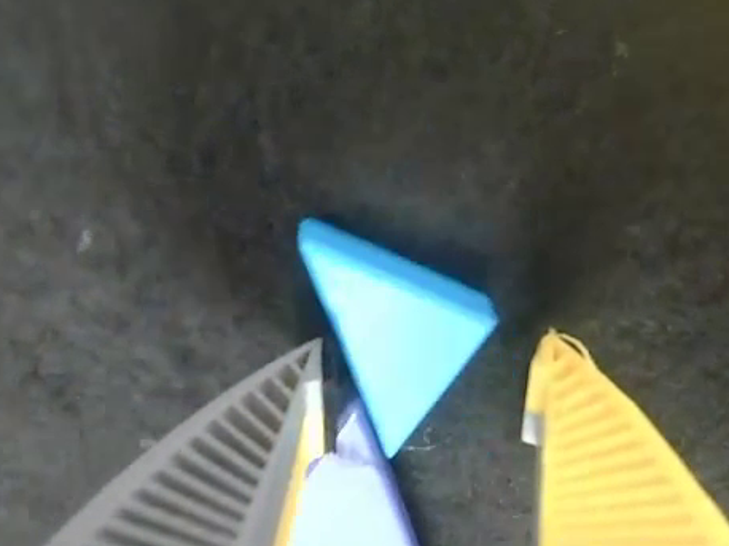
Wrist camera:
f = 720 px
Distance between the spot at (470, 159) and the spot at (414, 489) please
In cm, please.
It comes to 6.8cm.

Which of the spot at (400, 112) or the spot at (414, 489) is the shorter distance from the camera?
That would be the spot at (400, 112).

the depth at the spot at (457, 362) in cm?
Maybe 11.3cm.

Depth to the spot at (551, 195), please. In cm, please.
Close to 10.9cm.

